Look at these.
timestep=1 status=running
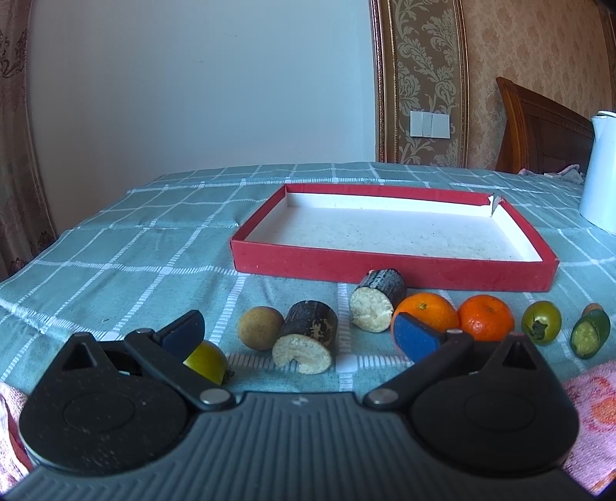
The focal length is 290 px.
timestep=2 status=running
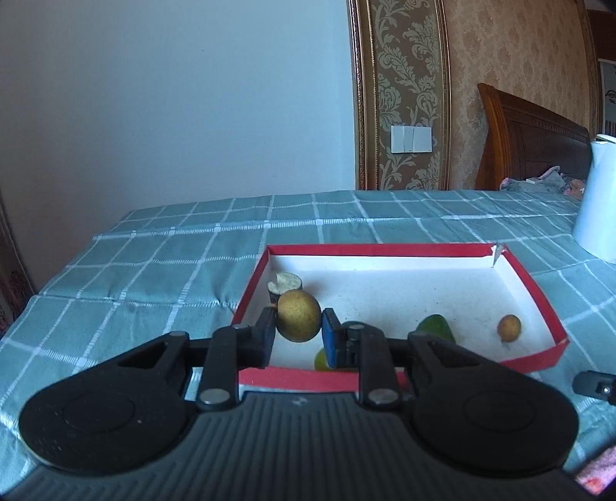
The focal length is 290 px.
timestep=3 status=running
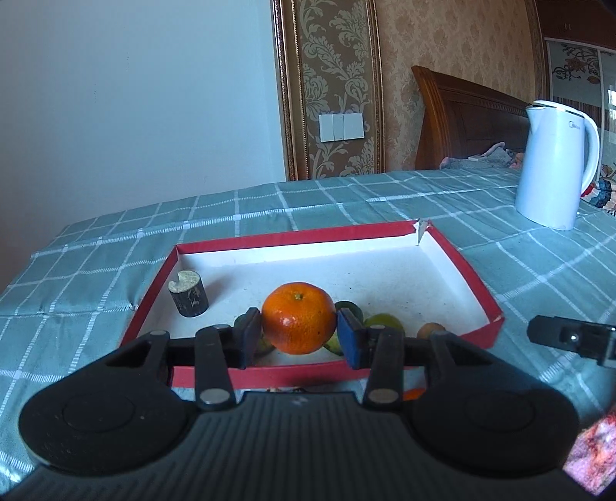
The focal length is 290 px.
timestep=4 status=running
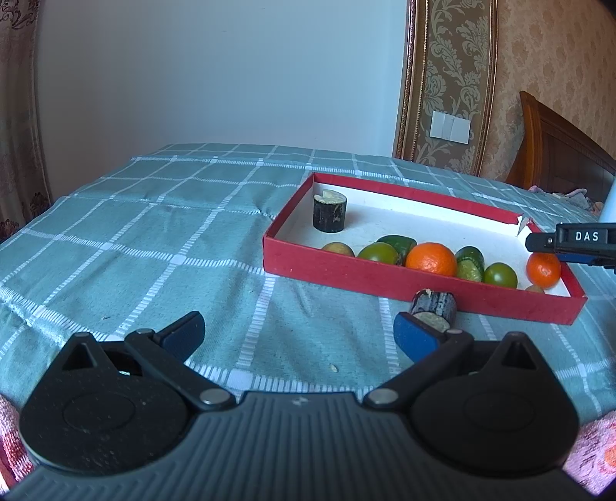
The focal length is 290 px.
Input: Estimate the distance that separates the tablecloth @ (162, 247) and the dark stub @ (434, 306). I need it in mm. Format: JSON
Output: {"result_mm": 239}
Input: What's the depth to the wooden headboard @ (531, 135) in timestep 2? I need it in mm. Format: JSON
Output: {"result_mm": 981}
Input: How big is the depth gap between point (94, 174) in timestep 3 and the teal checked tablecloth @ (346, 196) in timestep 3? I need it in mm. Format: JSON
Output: {"result_mm": 117}
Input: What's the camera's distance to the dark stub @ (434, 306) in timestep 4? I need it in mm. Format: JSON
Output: {"result_mm": 162}
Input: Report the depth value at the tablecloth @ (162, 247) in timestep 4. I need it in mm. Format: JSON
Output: {"result_mm": 256}
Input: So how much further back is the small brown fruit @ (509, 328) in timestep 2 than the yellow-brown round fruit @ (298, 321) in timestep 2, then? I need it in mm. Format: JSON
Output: {"result_mm": 76}
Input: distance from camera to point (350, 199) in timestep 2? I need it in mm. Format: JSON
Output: {"result_mm": 600}
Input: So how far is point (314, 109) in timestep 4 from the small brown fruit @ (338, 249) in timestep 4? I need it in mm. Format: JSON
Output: {"result_mm": 716}
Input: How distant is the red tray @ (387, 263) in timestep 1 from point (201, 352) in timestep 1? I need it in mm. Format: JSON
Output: {"result_mm": 152}
